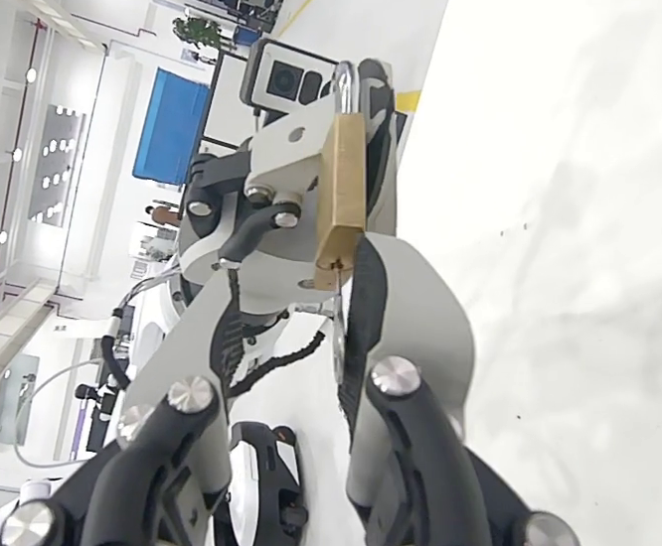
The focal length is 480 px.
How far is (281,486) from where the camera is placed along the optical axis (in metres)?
2.019

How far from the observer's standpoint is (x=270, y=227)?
0.161 m

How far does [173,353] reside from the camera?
0.314 feet

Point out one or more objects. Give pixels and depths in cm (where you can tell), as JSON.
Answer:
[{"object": "key", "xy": [341, 348]}, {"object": "lock", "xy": [345, 179], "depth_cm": 12.3}]

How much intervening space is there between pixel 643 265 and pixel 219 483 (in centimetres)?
25.2

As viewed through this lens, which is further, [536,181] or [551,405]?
[536,181]

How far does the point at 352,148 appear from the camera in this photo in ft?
0.410

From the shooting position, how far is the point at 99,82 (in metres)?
5.651

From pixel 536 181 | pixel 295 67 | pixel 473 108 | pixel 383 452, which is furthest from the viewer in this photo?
pixel 473 108

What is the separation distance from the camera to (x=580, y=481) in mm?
267

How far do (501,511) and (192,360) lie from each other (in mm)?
60

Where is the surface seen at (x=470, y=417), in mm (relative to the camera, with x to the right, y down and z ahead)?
(100, 102, 358)

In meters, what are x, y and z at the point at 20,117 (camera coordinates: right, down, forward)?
(-3.900, -2.009, 5.428)

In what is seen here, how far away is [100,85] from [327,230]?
22.005 ft

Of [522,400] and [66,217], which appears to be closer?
[522,400]

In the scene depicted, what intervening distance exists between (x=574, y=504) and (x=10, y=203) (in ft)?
22.497

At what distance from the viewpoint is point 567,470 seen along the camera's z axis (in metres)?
0.276

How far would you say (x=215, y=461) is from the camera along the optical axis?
8.5 centimetres
